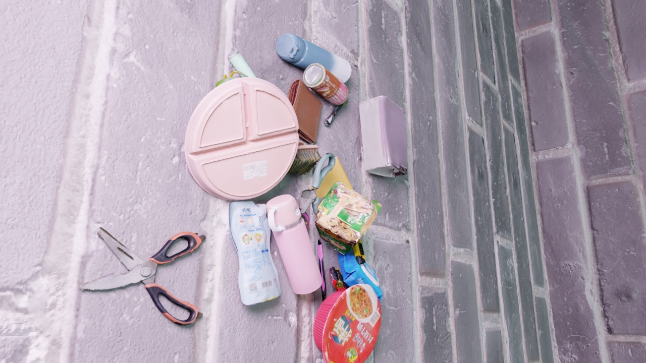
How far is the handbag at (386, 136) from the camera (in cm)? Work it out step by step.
Edges: (382, 95), (388, 177)
Real span across the line of sight ≈ 22.5 cm
Span in pixels = √((388 − 382)² + (177 − 95)²) = 82 px
Focal length ≈ 460 px
Depth = focal length × real span ÷ span in pixels = 460 × 22.5 ÷ 82 = 126.2 cm
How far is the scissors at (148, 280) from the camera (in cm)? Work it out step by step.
Edges: (98, 229), (201, 317)
Real span across the line of sight ≈ 20.9 cm
Span in pixels = √((201 − 98)² + (317 − 229)²) = 135 px
Depth = focal length × real span ÷ span in pixels = 460 × 20.9 ÷ 135 = 71.2 cm
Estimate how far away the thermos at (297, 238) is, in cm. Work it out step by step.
Edges: (276, 196), (312, 293)
Real span across the line of sight ≈ 20.2 cm
Span in pixels = √((312 − 276)² + (293 − 196)²) = 103 px
Depth = focal length × real span ÷ span in pixels = 460 × 20.2 ÷ 103 = 90.2 cm
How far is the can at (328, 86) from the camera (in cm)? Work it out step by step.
Edges: (305, 68), (345, 102)
Real span across the line of sight ≈ 12.4 cm
Span in pixels = √((345 − 305)² + (102 − 68)²) = 52 px
Depth = focal length × real span ÷ span in pixels = 460 × 12.4 ÷ 52 = 109.7 cm
